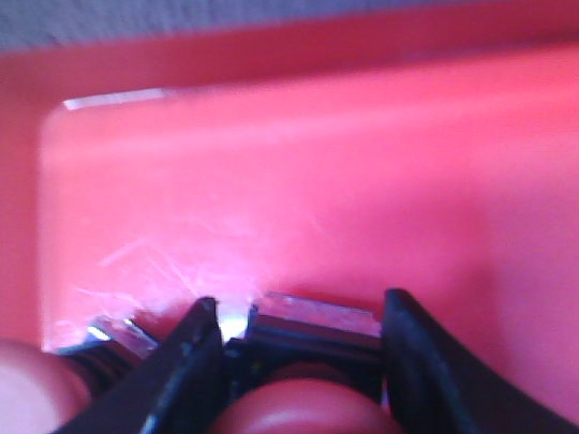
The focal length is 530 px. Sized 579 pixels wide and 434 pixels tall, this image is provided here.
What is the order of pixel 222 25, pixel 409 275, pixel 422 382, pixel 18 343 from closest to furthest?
pixel 422 382 → pixel 18 343 → pixel 222 25 → pixel 409 275

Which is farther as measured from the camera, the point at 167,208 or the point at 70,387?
the point at 167,208

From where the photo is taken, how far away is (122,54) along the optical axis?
0.158 metres

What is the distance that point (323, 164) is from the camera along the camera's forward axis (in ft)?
0.616

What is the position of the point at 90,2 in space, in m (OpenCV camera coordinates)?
(-0.047, -0.051, 0.125)

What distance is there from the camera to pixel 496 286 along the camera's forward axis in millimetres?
178

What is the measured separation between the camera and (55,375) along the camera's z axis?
10.1cm

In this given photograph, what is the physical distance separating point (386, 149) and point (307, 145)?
1.12 inches

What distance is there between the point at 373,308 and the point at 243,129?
0.078 m

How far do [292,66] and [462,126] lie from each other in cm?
6.5

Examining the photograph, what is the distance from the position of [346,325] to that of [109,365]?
54 millimetres

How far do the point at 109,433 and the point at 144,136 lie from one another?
0.139 m

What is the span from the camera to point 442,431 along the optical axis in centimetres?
7.4

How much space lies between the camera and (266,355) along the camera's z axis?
0.106m

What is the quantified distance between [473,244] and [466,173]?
25mm

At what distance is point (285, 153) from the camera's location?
0.620 feet

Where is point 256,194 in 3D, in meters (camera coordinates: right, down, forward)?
(-0.012, -0.008, 0.187)

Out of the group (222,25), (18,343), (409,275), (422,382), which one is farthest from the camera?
(409,275)

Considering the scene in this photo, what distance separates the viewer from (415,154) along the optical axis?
18.7 cm

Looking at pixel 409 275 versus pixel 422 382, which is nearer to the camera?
pixel 422 382

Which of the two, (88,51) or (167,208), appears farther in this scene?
(167,208)

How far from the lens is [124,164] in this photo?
0.191 metres

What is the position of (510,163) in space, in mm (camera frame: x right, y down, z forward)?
(78, -19, 185)
